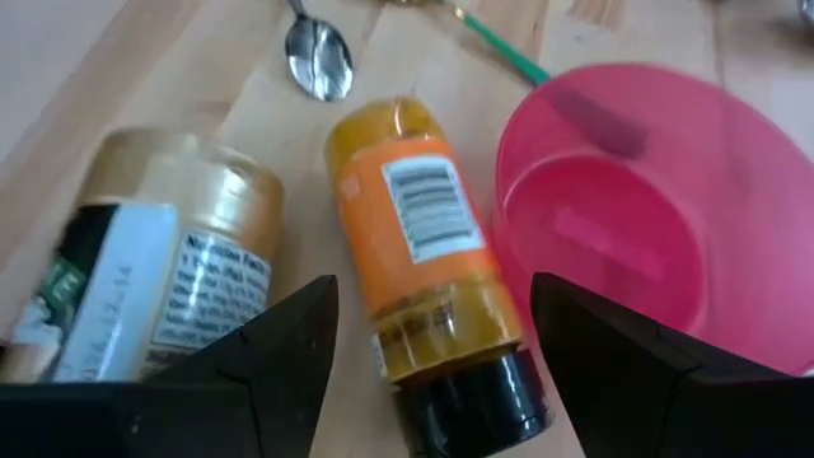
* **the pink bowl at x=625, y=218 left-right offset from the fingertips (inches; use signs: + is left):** -3.4
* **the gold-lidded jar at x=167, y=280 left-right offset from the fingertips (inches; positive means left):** +2.7
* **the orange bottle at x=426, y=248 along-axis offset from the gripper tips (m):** 0.012
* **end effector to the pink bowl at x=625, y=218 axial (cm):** 7.6
